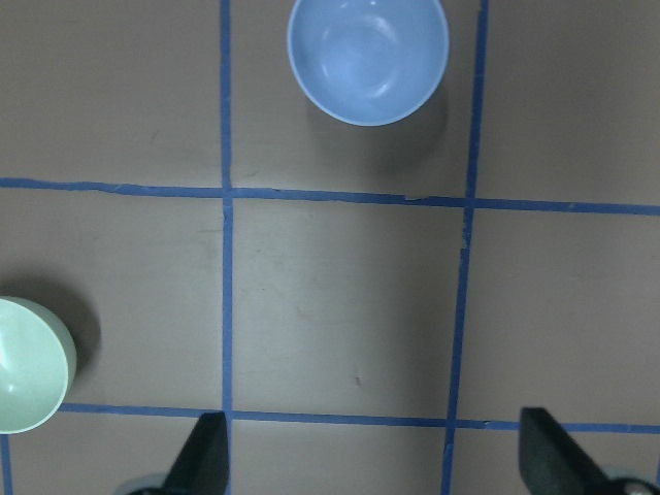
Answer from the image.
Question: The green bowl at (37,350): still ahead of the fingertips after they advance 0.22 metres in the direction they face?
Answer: yes

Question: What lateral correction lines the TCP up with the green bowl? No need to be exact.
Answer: From here, 0.31 metres left.

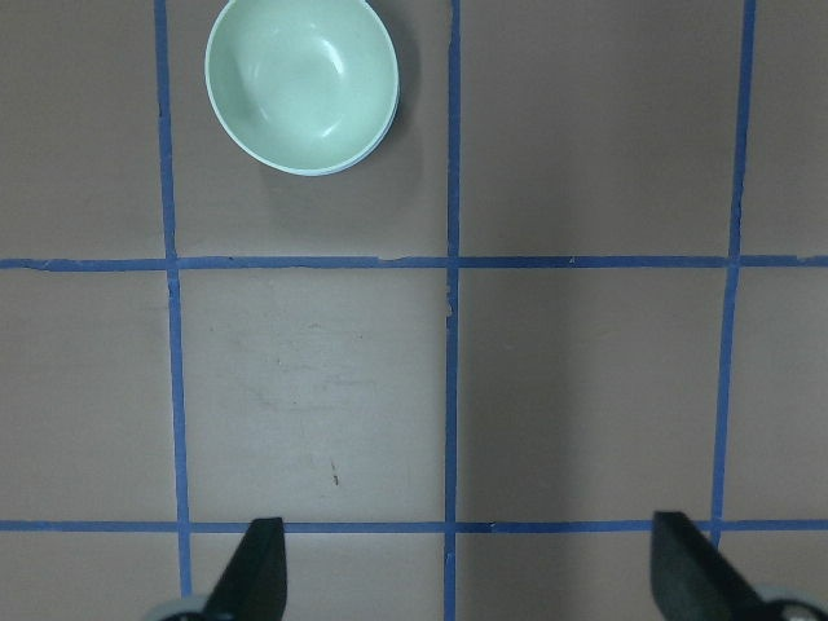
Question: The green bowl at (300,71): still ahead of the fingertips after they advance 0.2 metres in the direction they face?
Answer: yes

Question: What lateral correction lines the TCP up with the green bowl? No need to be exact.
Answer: From here, 0.11 metres left.

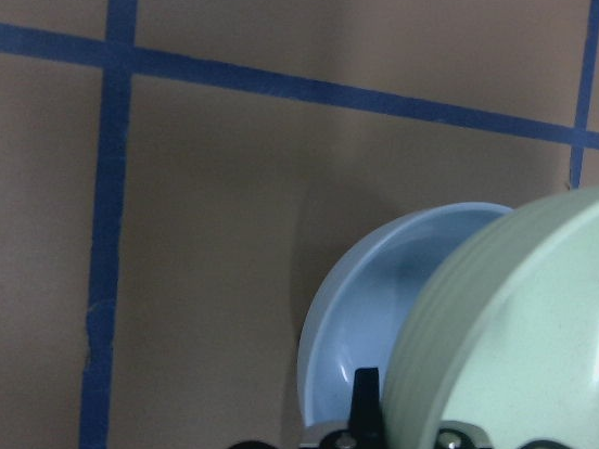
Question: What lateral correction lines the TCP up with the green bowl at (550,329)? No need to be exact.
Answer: From here, 0.06 metres right.

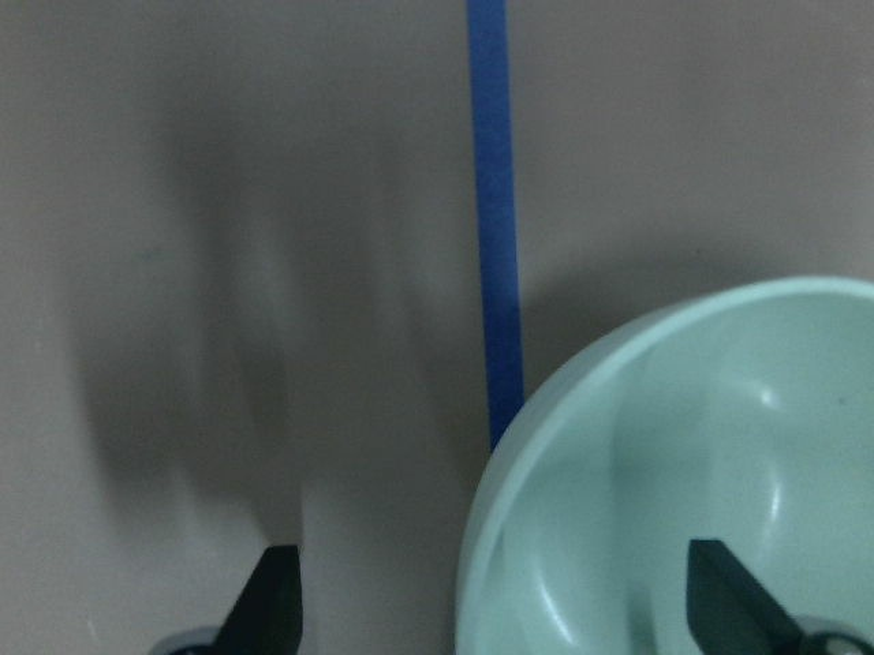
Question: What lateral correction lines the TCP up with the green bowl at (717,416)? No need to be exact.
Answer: From here, 0.06 metres right.

